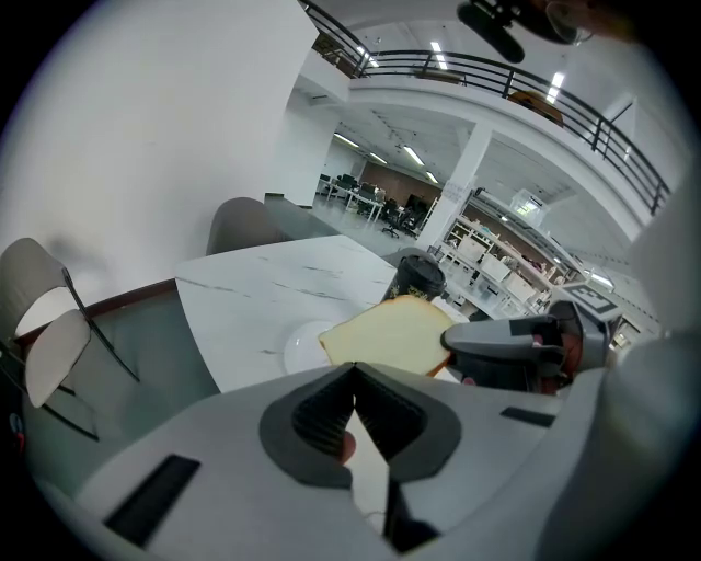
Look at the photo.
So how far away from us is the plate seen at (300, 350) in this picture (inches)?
About 10.5 inches.
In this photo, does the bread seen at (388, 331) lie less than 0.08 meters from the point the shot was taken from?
No.
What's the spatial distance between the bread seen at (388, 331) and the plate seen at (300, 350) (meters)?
About 0.177 meters.
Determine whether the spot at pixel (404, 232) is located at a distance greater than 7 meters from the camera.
No.
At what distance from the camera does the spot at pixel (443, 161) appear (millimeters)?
About 3538 millimeters.
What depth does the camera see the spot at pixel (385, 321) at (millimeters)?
About 171 millimeters.
